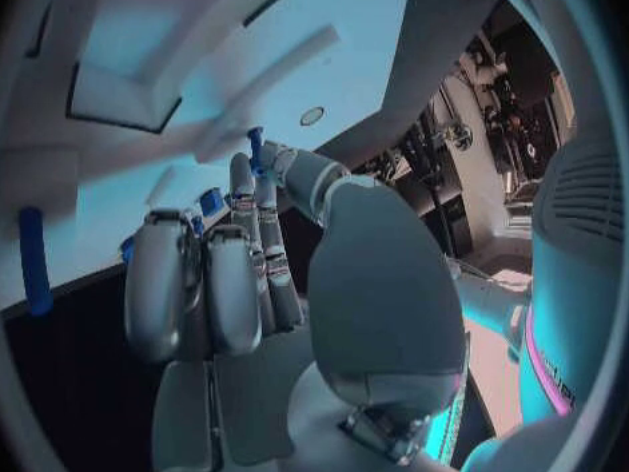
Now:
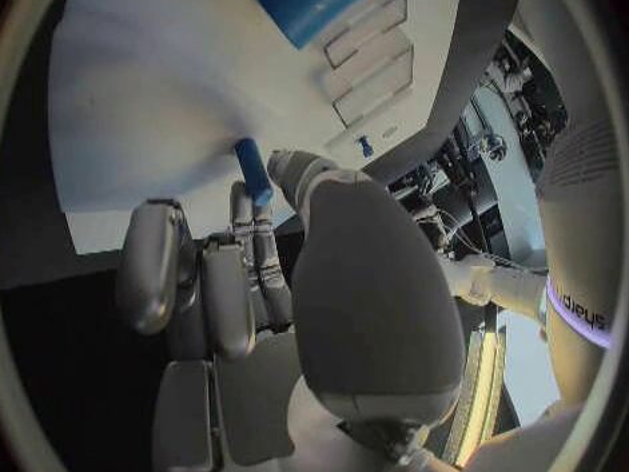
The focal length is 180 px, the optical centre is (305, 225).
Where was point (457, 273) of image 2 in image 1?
hidden
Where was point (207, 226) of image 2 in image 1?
[92, 262]
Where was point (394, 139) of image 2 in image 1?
[331, 126]
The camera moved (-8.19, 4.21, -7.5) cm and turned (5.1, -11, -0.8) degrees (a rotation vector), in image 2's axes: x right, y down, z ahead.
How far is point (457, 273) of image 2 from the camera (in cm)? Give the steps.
Match in image 1: hidden, so can't triangulate
Depth ≈ 35.8 cm
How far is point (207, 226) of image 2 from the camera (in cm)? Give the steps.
Match in image 1: (92, 262)
Lens distortion: too large to triangulate
Depth ≈ 23.3 cm
